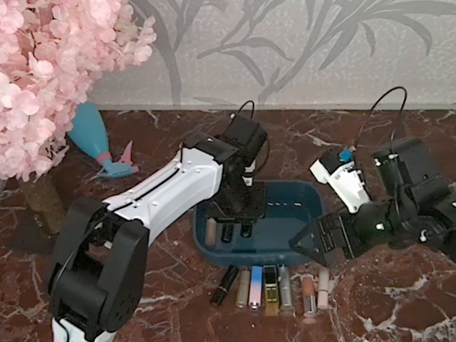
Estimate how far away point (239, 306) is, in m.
0.92
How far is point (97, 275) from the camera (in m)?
0.57
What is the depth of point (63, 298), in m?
0.57
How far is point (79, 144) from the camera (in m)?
1.12
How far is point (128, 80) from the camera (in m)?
1.22
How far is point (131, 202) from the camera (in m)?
0.59
